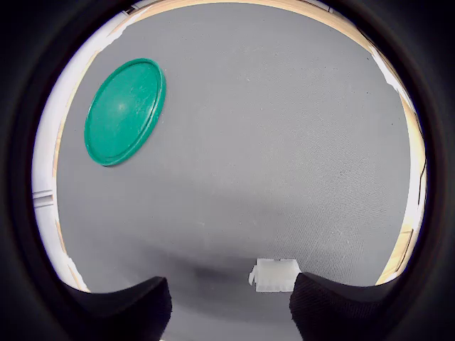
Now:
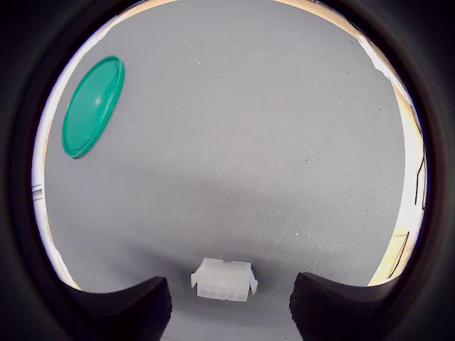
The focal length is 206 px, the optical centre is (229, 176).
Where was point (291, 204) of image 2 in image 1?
[328, 209]
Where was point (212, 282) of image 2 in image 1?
[268, 278]
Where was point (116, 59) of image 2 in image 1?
[151, 63]
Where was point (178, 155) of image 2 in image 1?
[236, 168]
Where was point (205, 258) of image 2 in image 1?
[259, 259]
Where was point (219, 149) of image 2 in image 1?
[273, 164]
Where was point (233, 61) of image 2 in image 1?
[279, 82]
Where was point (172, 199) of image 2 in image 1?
[229, 208]
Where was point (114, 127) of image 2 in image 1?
[160, 137]
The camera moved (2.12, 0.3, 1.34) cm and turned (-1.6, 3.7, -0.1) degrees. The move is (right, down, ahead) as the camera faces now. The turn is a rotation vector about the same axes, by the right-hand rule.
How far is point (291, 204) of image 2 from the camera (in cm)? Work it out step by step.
Match in image 1: (328, 209)
Lens distortion: too large to triangulate
Depth by eye ≈ 9.2 cm
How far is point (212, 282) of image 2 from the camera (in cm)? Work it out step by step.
Match in image 1: (268, 278)
Lens distortion: too large to triangulate
Depth by eye ≈ 7.5 cm
